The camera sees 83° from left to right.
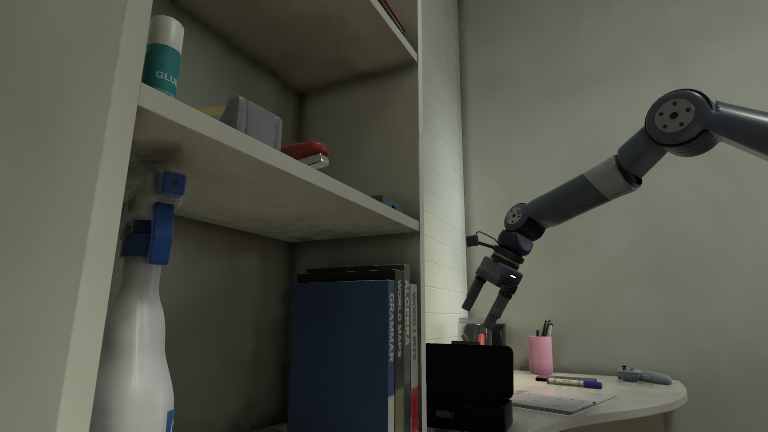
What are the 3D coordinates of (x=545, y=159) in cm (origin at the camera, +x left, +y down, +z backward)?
(-61.4, -21.5, -165.3)

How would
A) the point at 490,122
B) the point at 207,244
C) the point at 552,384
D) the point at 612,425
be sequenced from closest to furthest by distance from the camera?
the point at 207,244
the point at 552,384
the point at 612,425
the point at 490,122

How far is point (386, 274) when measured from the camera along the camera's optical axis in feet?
1.88

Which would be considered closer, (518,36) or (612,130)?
(612,130)

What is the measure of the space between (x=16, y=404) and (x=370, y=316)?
36.7 centimetres

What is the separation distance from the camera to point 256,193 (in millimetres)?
451

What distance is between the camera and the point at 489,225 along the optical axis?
1.70 m

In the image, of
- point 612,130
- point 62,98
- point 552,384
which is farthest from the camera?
point 612,130

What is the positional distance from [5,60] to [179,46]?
4.82 inches

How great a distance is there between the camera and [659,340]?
137.5 cm

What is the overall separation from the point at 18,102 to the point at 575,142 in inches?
64.62

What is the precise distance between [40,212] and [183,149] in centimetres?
10.3

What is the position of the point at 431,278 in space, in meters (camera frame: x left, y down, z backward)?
(-0.148, 0.195, -1.355)

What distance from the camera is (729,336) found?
1.30m

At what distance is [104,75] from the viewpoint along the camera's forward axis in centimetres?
25.6

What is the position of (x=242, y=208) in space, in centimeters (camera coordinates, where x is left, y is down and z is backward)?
(16.8, -0.9, -51.5)

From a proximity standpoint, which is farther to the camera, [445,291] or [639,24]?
[639,24]

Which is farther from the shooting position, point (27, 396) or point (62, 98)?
point (62, 98)

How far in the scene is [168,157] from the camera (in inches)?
13.77

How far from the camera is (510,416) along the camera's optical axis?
2.398 feet

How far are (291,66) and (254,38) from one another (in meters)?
0.08

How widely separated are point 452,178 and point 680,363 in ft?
3.08

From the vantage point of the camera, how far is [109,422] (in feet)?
0.91
